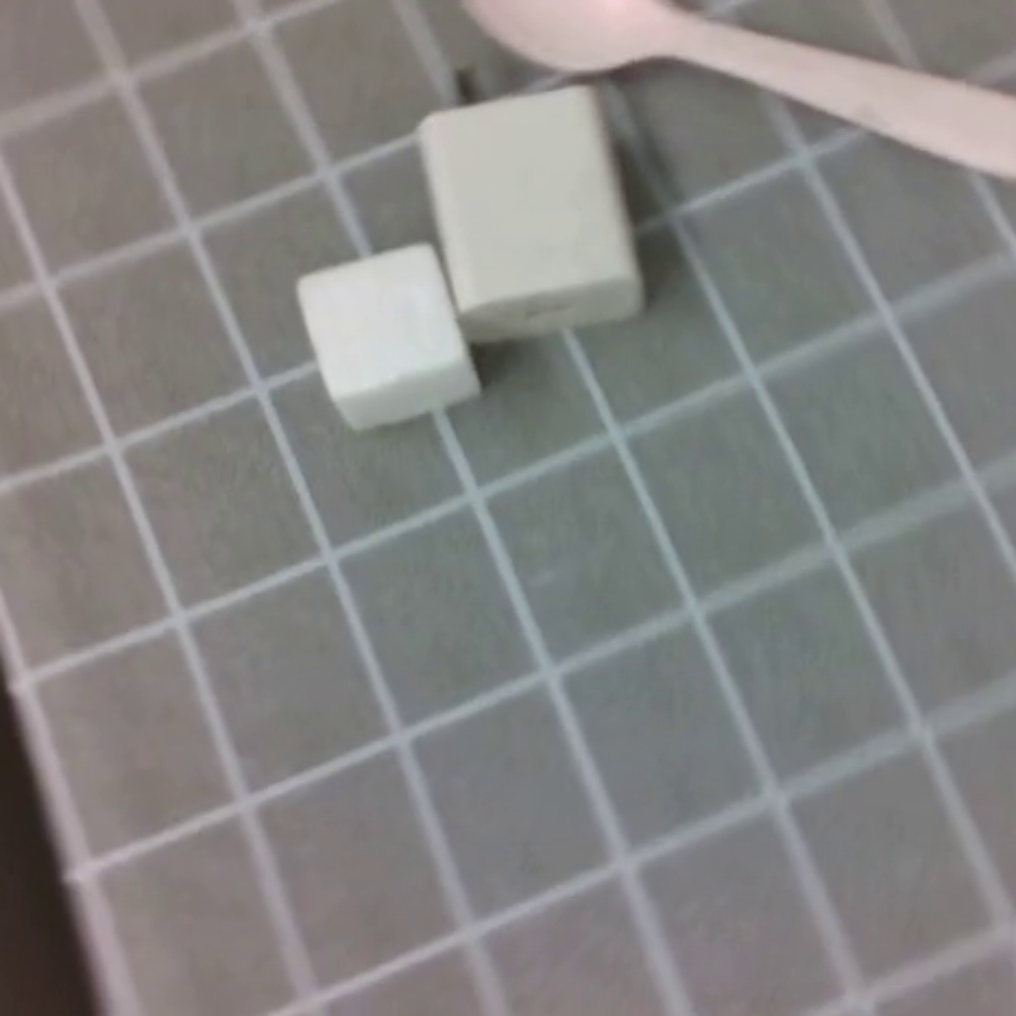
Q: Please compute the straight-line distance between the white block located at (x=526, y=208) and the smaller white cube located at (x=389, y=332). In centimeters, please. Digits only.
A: 4.7
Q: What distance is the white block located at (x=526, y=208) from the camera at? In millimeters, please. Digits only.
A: 331
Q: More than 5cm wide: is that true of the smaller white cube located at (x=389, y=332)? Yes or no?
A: no
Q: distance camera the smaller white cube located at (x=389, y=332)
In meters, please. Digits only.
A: 0.324
